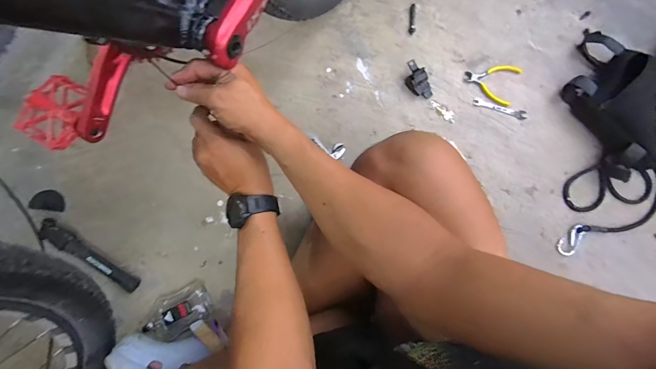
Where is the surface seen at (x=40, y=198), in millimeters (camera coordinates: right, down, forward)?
(-563, 27, 643)

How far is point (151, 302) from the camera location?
24.19 inches

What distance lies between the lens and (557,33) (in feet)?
2.325

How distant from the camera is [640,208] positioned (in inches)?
25.92

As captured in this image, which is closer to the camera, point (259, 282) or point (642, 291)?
point (259, 282)

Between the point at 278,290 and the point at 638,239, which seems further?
the point at 638,239

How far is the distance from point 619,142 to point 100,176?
1.041 m

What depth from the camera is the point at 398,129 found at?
681 mm

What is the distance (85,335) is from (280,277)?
313 mm

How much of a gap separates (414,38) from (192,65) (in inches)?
20.22

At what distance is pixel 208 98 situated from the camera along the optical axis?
375mm

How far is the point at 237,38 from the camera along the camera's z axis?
364mm

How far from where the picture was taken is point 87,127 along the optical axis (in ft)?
1.389

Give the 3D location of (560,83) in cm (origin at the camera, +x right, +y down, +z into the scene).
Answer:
(49.2, -21.4, 67.7)

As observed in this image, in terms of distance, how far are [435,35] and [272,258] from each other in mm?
608

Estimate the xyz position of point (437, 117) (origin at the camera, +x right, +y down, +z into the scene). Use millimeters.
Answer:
(230, -141, 677)

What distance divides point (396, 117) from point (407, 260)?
0.418m

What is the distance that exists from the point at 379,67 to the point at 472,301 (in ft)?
1.798

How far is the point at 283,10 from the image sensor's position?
516 mm

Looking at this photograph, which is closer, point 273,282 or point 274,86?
point 273,282

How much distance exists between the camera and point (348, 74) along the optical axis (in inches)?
27.58
